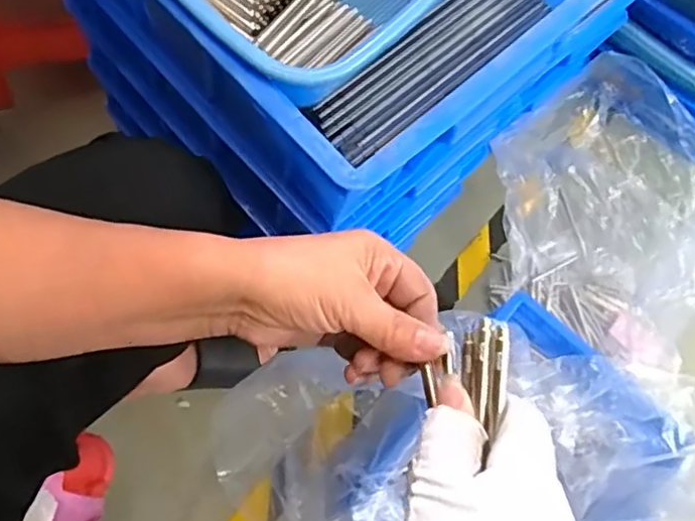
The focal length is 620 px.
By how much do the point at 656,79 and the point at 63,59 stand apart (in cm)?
86.9

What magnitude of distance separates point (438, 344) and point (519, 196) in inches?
24.29

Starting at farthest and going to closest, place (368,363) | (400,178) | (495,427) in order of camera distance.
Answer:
(400,178), (368,363), (495,427)

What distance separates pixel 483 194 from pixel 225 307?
26.96 inches

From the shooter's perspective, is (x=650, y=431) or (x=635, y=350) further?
(x=635, y=350)

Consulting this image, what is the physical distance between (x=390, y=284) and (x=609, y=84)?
2.653 ft

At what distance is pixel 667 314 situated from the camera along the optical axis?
801mm

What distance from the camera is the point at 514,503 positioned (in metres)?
0.294

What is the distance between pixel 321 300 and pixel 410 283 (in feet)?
0.187

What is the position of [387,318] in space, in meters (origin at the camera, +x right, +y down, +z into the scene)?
(0.020, 0.029, 0.331)

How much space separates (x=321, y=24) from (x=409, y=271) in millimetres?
214

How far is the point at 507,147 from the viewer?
0.870 meters

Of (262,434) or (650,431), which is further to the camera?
(262,434)

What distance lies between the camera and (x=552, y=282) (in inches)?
35.65

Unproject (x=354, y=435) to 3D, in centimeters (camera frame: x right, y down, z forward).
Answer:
(0.5, 21.4, 81.0)

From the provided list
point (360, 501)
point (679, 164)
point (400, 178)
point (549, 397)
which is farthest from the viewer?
point (679, 164)

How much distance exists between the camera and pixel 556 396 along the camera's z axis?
56.3cm

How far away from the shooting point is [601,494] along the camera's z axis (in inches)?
26.10

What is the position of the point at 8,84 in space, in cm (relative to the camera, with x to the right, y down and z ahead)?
(-47.3, -24.5, 80.8)

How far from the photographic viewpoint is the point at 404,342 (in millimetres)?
331

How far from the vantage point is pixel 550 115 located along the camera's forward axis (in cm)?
91.3

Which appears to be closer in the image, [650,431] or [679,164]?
[650,431]

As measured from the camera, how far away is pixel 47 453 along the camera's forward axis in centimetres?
41.4
